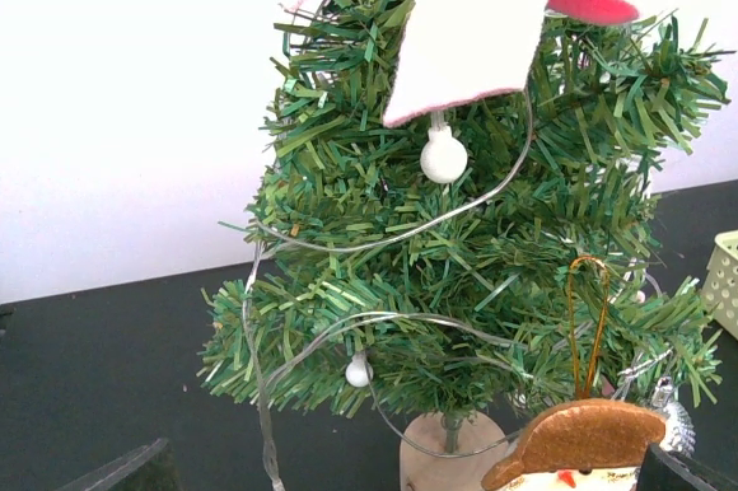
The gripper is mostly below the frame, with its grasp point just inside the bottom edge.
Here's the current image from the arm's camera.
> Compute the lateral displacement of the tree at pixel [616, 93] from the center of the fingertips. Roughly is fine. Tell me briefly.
About 58 millimeters right, I think.
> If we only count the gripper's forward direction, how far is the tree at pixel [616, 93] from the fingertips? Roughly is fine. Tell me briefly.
82 millimeters or so.
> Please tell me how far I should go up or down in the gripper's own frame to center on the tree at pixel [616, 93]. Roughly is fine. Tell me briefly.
64 millimeters up in the wrist view.
